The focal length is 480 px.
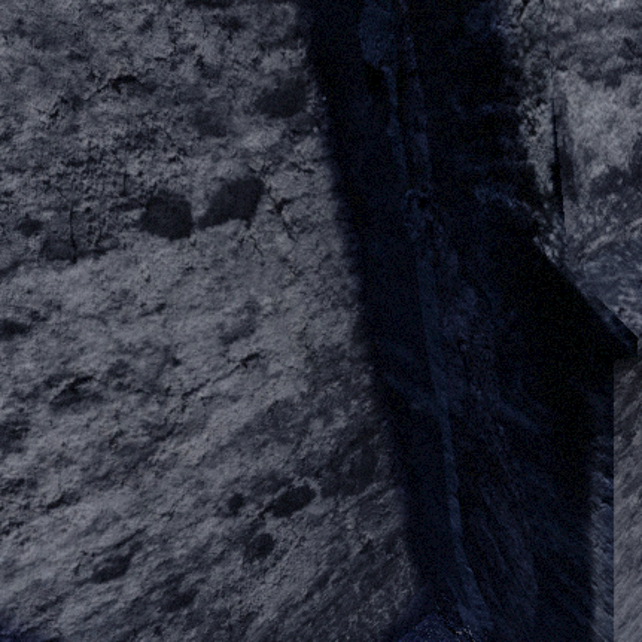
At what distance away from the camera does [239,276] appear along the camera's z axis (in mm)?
1864

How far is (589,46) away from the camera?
949 mm

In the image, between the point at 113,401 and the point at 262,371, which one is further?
the point at 262,371

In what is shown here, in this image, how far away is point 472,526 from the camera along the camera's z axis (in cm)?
211

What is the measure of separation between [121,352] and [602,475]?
5.12 feet

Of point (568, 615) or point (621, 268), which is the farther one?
point (568, 615)

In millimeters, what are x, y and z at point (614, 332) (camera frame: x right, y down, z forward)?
(683, 27, 1049)

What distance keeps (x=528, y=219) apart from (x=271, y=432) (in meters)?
1.43

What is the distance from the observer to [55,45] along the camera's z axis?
1408 millimetres

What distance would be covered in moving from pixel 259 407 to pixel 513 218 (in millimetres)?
1315

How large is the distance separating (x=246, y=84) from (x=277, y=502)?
175 centimetres

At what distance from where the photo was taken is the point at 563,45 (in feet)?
3.01

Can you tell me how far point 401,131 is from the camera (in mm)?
1472

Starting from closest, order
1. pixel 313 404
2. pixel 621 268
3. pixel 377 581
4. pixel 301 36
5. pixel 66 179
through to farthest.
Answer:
pixel 621 268, pixel 66 179, pixel 301 36, pixel 313 404, pixel 377 581

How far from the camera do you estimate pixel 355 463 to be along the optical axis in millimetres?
2399

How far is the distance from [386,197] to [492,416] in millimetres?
860

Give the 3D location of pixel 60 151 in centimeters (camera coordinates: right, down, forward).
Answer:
(-79, -53, 150)

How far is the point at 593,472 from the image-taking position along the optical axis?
1302 mm

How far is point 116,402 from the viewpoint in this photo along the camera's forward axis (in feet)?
5.98

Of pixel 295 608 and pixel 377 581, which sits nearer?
pixel 295 608

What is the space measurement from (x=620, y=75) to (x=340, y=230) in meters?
1.18

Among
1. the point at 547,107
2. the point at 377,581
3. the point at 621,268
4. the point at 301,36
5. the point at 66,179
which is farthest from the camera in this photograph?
the point at 377,581

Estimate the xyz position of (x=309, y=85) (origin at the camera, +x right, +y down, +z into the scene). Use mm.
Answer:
(-43, -907, 1743)
